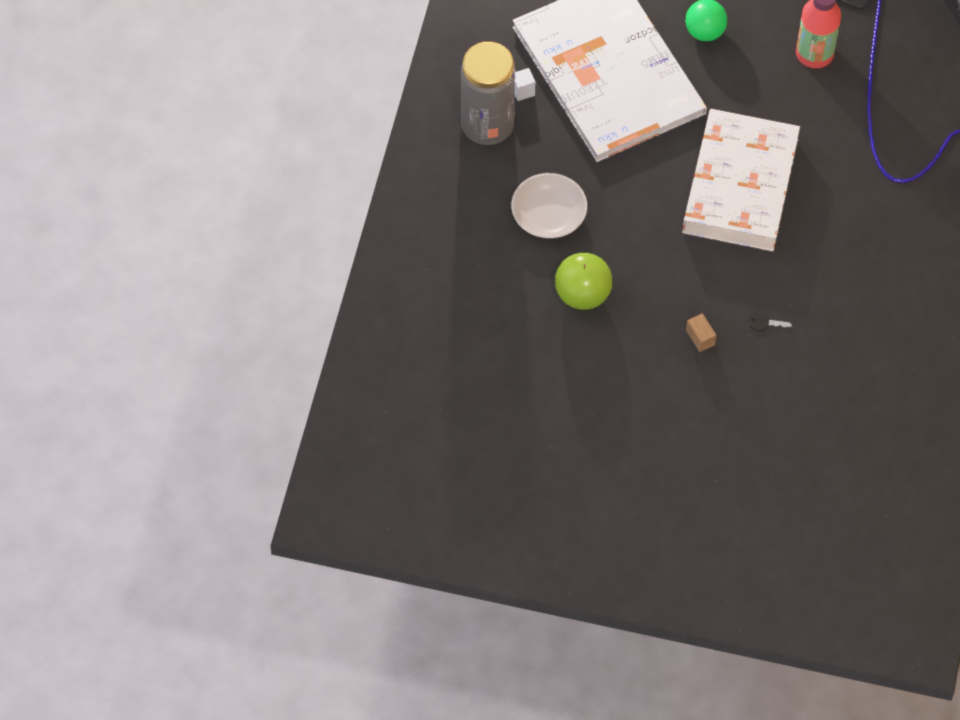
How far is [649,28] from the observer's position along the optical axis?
4204 millimetres

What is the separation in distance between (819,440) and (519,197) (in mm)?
522

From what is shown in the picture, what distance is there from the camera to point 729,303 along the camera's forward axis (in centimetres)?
402.0

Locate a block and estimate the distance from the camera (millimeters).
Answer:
(701, 332), 3968 millimeters

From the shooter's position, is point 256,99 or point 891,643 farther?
point 256,99

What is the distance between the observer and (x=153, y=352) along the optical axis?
480.5 centimetres

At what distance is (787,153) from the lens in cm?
409.0

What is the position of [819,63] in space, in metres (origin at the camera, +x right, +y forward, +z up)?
(0.464, 4.187, 0.405)

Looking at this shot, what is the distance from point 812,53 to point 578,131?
0.338m

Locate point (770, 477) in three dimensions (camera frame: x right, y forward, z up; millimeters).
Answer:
(370, 3900, -150)

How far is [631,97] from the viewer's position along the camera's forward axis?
4.150 meters

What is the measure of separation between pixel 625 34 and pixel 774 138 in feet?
0.868

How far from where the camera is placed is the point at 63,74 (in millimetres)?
5051

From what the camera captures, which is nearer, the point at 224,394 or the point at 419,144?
the point at 419,144

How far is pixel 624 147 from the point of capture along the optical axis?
4.131 m

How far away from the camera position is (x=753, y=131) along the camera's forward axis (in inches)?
161.67

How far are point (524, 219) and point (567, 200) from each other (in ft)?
0.216

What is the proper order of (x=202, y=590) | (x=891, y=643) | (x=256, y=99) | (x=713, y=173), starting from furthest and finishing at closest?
(x=256, y=99) > (x=202, y=590) > (x=713, y=173) > (x=891, y=643)
